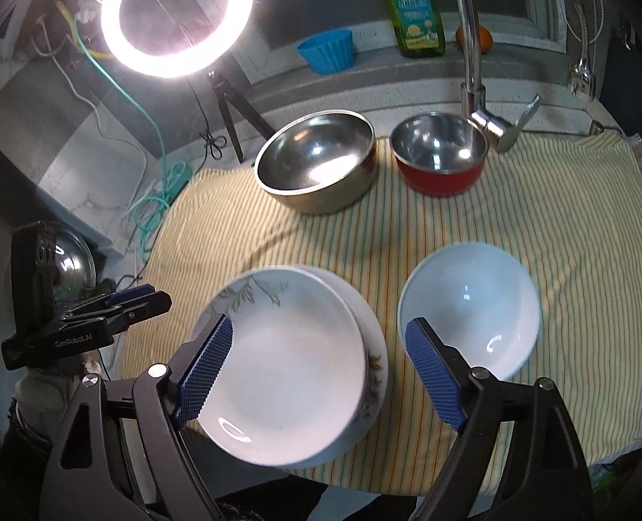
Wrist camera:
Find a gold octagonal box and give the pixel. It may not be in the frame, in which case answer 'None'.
None
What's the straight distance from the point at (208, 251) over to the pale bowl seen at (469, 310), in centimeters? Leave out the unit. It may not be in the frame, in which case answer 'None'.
34.3
